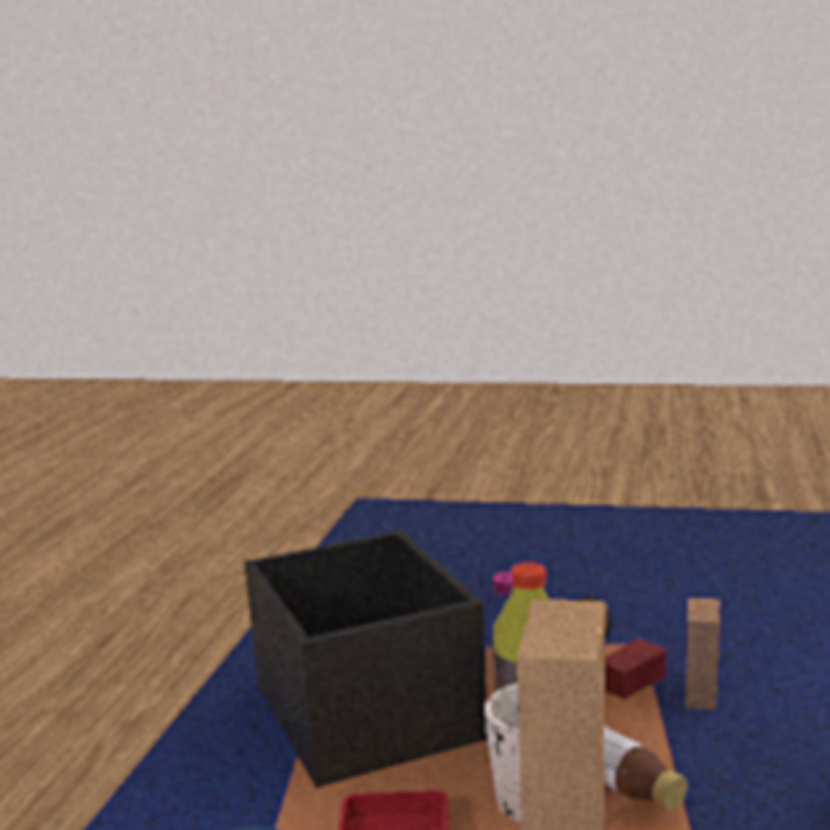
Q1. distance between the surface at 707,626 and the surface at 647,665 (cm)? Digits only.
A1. 9.6

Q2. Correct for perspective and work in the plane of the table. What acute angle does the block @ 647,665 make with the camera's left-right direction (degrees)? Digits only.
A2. 40

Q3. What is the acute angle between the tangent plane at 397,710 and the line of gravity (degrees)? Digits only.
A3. 0

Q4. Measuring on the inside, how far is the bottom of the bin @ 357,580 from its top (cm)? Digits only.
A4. 14.0

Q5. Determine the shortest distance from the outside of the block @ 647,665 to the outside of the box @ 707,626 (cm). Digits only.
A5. 2.3

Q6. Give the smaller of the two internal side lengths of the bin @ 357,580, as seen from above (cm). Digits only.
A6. 15.9

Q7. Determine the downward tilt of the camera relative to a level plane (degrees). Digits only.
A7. 15

